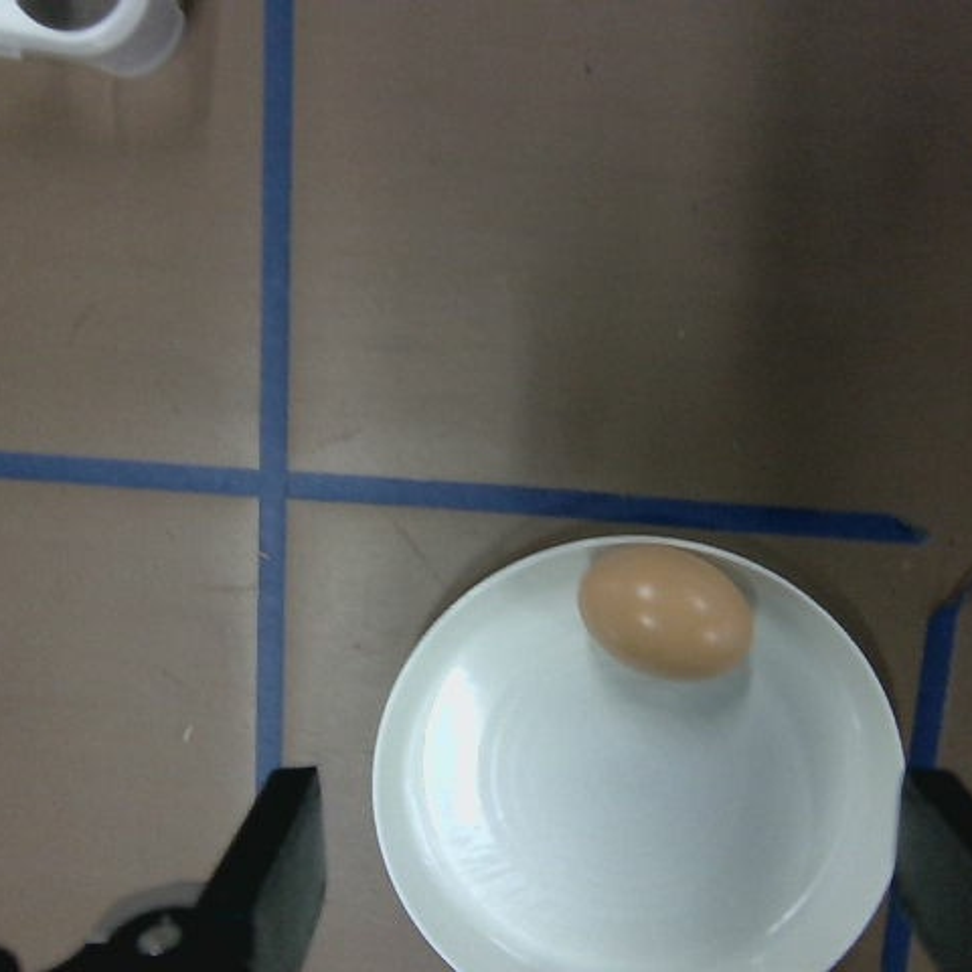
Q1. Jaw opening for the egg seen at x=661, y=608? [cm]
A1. about 5.9 cm

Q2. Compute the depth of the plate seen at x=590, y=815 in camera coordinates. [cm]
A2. about 34.4 cm

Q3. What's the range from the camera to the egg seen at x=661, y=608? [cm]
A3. about 31.9 cm

